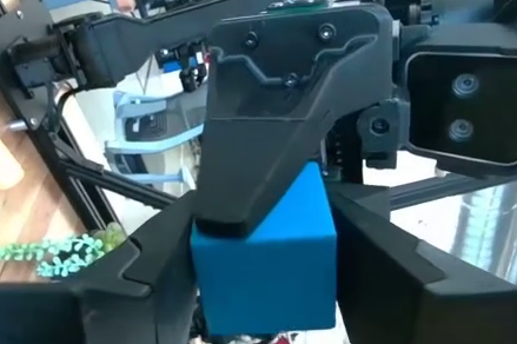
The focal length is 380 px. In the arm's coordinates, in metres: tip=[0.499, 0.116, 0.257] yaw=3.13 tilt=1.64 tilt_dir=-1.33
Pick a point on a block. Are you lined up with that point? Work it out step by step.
Block: pixel (264, 240)
Where the gripper would land if lowered straight down: left of the picture
Error right in the picture ~ -0.002 m
Error up in the picture ~ -0.029 m
Picture right, in the arm's axes = (cos(yaw), sin(yaw)) = (cos(3.13), sin(3.13)) = (-1.000, 0.012)
Picture up, in the arm's axes = (-sin(yaw), cos(yaw)) = (-0.012, -1.000)
Move = error right * picture right + error up * picture up = -0.002 * (-1.000, 0.012) + (-0.029) * (-0.012, -1.000) = (0.002, 0.029) m
Goal = tip + move = (0.499, 0.116) + (0.002, 0.029) = (0.501, 0.145) m
Distance to move = sqrt(0.002**2 + 0.029**2) = 0.029 m
Lined up (within 0.02 m)? 0.029 >= 0.02, so no
